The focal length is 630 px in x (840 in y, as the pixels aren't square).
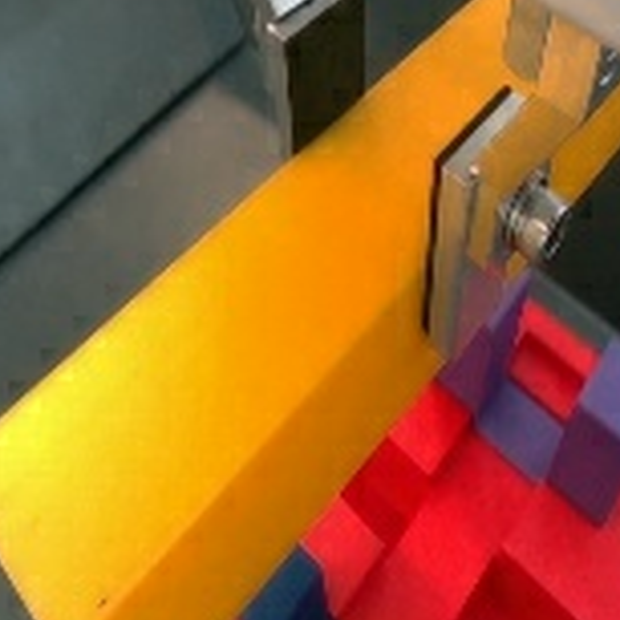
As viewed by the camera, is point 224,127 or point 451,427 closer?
point 451,427

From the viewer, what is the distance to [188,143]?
49.2 cm

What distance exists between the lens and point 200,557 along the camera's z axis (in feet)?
0.34

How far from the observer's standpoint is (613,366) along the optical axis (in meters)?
0.25

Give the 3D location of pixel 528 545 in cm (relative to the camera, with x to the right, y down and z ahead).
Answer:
(9.9, 8.0, 27.5)

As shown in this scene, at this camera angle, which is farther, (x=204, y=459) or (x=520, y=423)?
(x=520, y=423)

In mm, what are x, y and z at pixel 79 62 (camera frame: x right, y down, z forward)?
(-166, -133, 480)

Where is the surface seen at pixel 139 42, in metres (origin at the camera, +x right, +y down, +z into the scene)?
(-0.128, -0.151, 0.500)

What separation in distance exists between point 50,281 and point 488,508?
0.31 meters

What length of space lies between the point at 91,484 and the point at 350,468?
2.08 inches

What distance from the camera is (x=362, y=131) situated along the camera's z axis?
5.72 inches

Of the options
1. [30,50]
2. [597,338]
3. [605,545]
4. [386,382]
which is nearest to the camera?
[386,382]

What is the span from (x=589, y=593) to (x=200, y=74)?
1.341ft

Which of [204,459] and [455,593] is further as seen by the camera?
[455,593]

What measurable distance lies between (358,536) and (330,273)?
0.595ft

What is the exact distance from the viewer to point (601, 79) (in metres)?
0.10

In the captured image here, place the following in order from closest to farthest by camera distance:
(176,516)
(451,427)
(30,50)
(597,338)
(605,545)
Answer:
(176,516) < (605,545) < (451,427) < (597,338) < (30,50)

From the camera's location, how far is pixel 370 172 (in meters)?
0.14

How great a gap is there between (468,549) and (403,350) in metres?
0.18

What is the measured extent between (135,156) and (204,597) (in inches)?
16.38

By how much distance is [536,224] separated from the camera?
10.1 cm

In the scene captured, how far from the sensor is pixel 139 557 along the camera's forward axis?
96 mm

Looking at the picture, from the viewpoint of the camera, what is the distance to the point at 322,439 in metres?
0.12
